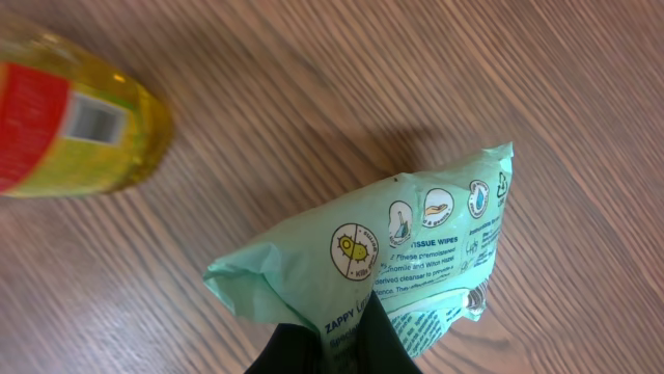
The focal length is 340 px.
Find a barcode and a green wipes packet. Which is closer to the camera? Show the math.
Barcode: at (98, 118), depth ≈ 13.2 cm
Green wipes packet: at (399, 240), depth ≈ 9.3 cm
Comparison: 9.3 < 13.2
Closer to the camera: green wipes packet
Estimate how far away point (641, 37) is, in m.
0.20
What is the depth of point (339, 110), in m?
0.19
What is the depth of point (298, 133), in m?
0.19
